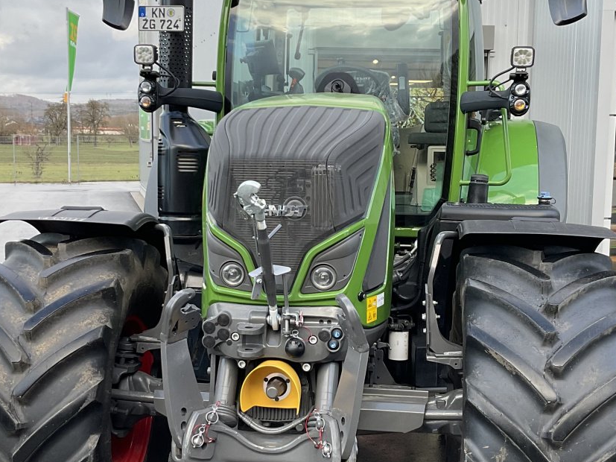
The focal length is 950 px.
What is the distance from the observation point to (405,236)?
425cm

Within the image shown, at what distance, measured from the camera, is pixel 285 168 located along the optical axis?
3325 millimetres

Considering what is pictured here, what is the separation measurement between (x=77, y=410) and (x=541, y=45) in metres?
7.44

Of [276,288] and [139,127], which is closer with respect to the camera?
[276,288]

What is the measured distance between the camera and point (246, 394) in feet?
10.5

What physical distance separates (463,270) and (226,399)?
1.00 metres

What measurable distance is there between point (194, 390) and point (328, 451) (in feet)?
1.80

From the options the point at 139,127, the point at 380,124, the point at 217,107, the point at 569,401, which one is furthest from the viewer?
the point at 139,127

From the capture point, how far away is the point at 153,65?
4.55m

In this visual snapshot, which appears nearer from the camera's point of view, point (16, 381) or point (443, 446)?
point (16, 381)

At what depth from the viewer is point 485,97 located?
13.7 feet

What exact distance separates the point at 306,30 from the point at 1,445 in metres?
2.30

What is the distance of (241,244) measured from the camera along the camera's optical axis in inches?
131

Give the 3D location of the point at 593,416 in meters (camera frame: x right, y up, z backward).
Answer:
(0.89, -0.58, -2.96)

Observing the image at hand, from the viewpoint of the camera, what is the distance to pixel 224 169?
3.41m

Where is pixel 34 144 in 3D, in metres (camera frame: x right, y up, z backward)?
(-8.21, 2.58, -28.48)

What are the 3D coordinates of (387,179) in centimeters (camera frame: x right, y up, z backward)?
(30, 19, -358)

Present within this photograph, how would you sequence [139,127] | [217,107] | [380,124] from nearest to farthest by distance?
1. [380,124]
2. [217,107]
3. [139,127]

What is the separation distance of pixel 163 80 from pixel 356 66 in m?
0.96

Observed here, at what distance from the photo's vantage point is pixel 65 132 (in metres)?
28.1

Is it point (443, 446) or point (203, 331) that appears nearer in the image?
point (203, 331)

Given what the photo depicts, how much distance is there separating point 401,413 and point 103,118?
28206mm

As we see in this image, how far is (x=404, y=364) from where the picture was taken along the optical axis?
395cm
